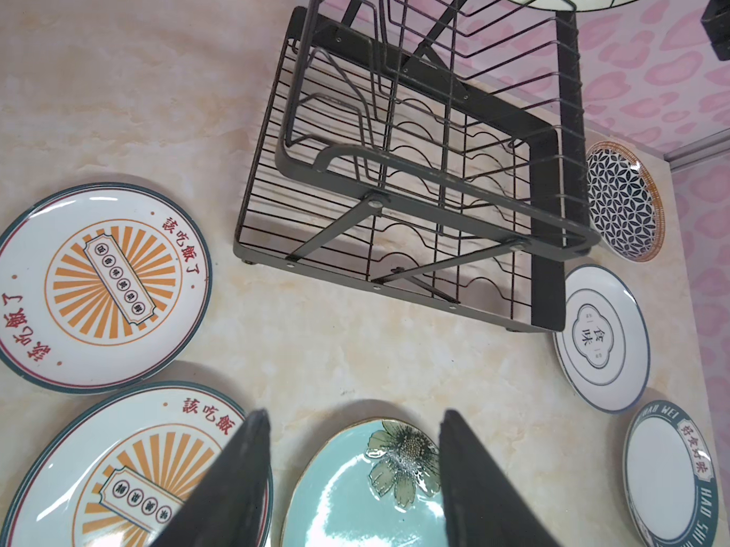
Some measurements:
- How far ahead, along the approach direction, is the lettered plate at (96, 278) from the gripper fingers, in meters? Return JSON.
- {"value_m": 0.217}
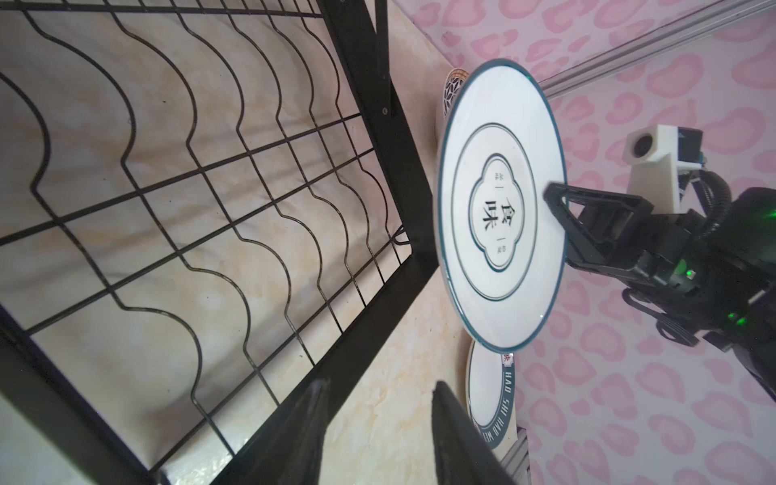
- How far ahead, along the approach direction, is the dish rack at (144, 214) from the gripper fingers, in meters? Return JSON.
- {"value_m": 0.087}
